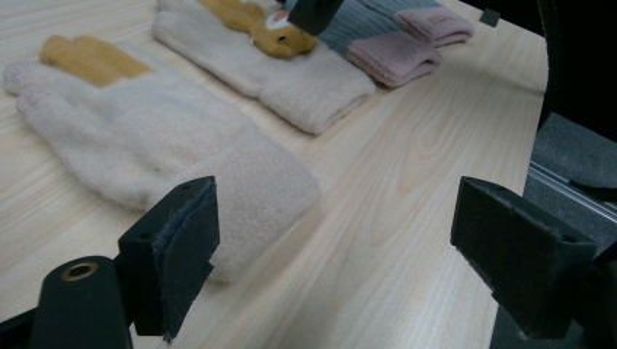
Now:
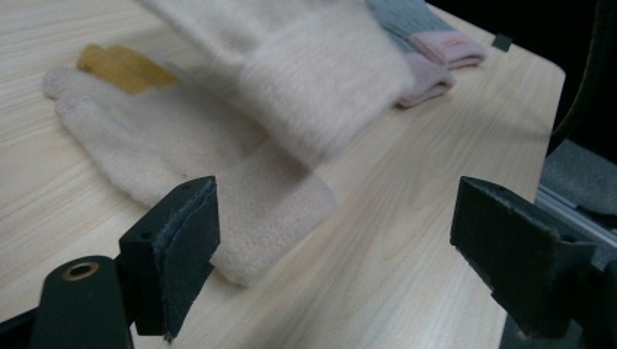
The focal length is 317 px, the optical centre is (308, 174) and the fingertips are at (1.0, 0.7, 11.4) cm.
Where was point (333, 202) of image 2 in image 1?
[318, 190]
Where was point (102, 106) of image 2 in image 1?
[67, 101]
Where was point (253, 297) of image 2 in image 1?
[236, 293]
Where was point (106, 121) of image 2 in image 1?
[72, 116]
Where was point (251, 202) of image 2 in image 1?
[230, 194]
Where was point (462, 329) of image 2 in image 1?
[455, 313]
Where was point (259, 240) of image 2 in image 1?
[239, 234]
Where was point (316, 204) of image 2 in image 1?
[299, 192]
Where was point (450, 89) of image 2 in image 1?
[437, 67]
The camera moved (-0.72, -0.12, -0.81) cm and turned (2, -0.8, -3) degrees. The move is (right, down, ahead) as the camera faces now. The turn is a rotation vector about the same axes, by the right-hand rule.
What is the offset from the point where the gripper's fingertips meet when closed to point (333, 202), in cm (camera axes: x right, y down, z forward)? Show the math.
Same point in image 1: (318, 190)
Lens distortion: small
With the camera's turn undone = (318, 190) rotated by (-2, 0.8, 3) degrees = (321, 202)
Parallax in x = 321 - 333 = -12 px
Pixels from centre = 321 - 308 = 13 px
Depth = (focal length × move right - pixels from centre × move ahead) / parallax = (317 × (-0.72) - 13 × (-0.81)) / (-12) = (-228.24 - (-10.53)) / (-12) = -217.71 / (-12) = 18.1 cm
Right of the camera = (x - centre x) × depth / focal length = (333 - 308) × 18.1 / 317 = 1.4 cm
Down from the camera = (y - centre y) × depth / focal length = (202 - 174) × 18.1 / 317 = 1.6 cm
From the fingertips = (right, down, depth) - fingertips = (1.4, 1.6, 18.1) - (1.0, 0.7, 11.4) = (0.4, 0.9, 6.7) cm
Between the fingers? no
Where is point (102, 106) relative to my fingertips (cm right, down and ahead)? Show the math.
Same point in image 1: (67, 101)
Lens distortion: small
With the camera's turn undone = (67, 101) rotated by (-2, 0.8, 3) degrees = (80, 101)
Parallax in x = 80 - 102 = -22 px
Pixels from centre = 80 - 308 = -228 px
Depth = (focal length × move right - pixels from centre × move ahead) / parallax = (317 × (-0.72) - (-228) × (-0.81)) / (-22) = (-228.24 - 184.68) / (-22) = -412.92 / (-22) = 18.8 cm
Right of the camera ≈ -12.4 cm
Down from the camera ≈ -4.1 cm
From the fingertips = (right, down, depth) - fingertips = (-12.4, -4.1, 18.8) - (1.0, 0.7, 11.4) = (-13.4, -4.8, 7.4) cm
Between the fingers? no
